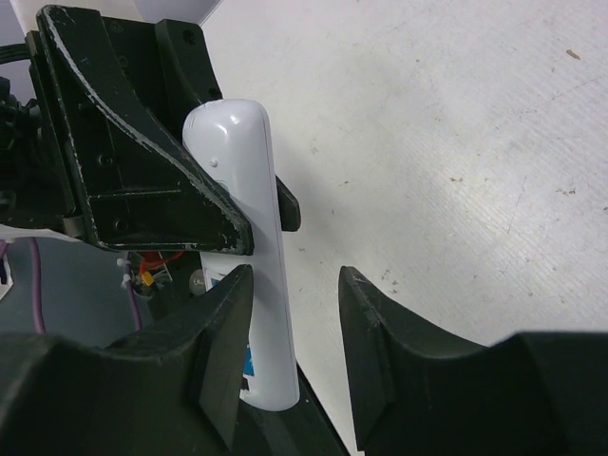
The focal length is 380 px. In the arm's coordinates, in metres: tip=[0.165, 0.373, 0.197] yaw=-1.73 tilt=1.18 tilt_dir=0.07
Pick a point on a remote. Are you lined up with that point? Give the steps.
Remote: at (268, 252)
Spot straight below the gripper: (409, 301)
Offset right in the image ≈ -0.008 m
Offset up in the image ≈ 0.009 m
Image right, in the arm's axes = (cos(yaw), sin(yaw)) = (cos(-1.73), sin(-1.73)) = (-0.159, -0.987)
Image up, in the arm's axes = (-sin(yaw), cos(yaw)) = (0.987, -0.159)
Move = offset right × image right + offset up × image up = -0.008 × (-0.159, -0.987) + 0.009 × (0.987, -0.159) = (0.010, 0.006) m
New position = tip + move = (0.165, 0.373) + (0.010, 0.006) = (0.175, 0.379) m
Length of the move = √(0.010² + 0.006²) = 0.012 m
Lined up (within 0.02 m)? 0.012 < 0.02, so yes
